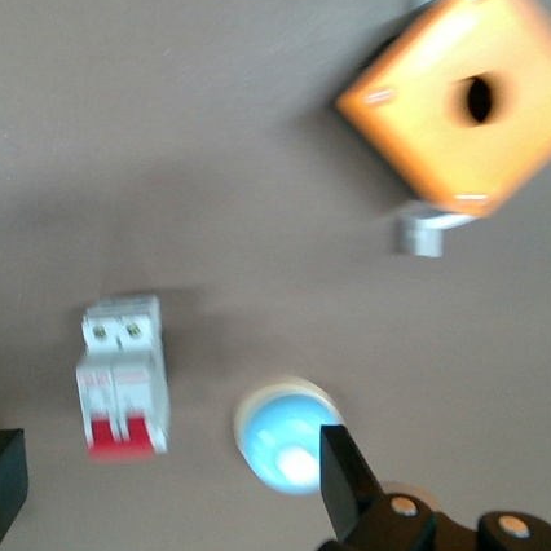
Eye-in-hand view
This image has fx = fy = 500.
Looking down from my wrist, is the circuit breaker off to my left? yes
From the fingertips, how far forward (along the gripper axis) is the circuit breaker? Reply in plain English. Estimated 7.7 cm.
